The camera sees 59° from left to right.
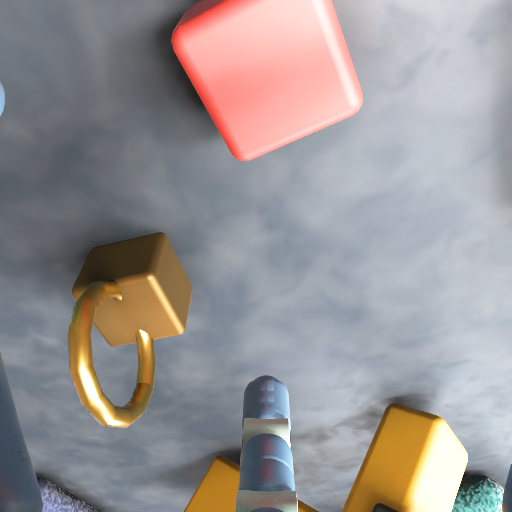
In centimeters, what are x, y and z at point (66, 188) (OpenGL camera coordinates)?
(-12.6, 4.5, -30.3)

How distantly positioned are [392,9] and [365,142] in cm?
7.3

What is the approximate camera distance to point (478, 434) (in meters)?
0.485

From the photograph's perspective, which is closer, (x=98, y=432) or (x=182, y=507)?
(x=98, y=432)

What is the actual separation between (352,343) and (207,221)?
6.82 inches

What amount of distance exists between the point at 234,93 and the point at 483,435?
461 mm

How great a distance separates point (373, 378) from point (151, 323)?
226 mm

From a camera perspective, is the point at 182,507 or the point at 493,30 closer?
the point at 493,30

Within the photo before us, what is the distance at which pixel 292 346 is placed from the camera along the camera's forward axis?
40.0 cm

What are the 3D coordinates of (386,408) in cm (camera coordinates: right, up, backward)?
(12.6, -14.7, -43.9)

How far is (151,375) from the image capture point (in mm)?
309

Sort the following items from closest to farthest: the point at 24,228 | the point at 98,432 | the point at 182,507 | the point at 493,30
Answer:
the point at 493,30 < the point at 24,228 < the point at 98,432 < the point at 182,507

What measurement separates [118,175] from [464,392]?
372 millimetres

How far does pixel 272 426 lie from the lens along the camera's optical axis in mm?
161

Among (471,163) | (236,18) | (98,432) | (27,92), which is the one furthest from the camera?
(98,432)

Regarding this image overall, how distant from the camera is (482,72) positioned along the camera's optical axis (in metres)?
0.252

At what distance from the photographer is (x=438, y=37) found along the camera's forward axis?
24.1 cm

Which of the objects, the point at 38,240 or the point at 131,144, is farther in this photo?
the point at 38,240

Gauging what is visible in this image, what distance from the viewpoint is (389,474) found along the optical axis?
0.393 metres

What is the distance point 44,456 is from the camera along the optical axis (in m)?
0.528

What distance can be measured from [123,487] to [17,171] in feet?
1.463

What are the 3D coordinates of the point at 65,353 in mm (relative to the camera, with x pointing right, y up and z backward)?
(-172, -88, -410)

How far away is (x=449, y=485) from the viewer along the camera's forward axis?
16.07 inches
